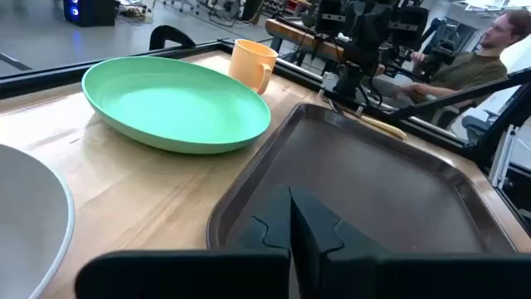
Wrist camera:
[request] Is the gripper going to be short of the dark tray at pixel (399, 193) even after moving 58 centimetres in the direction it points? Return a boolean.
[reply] False
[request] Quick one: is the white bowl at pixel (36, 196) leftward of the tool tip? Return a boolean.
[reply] True
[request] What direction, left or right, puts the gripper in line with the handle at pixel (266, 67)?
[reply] Left.
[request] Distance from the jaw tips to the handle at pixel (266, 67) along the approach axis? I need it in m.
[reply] 0.424 metres.
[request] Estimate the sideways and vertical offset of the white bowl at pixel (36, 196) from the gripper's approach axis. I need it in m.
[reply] Left 0.166 metres and down 0.034 metres.
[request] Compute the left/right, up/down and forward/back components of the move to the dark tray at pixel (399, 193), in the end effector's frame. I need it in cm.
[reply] Right 19.8 centimetres, down 15.2 centimetres and forward 27.9 centimetres.
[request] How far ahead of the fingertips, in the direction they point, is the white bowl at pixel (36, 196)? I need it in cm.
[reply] 6.0 centimetres.
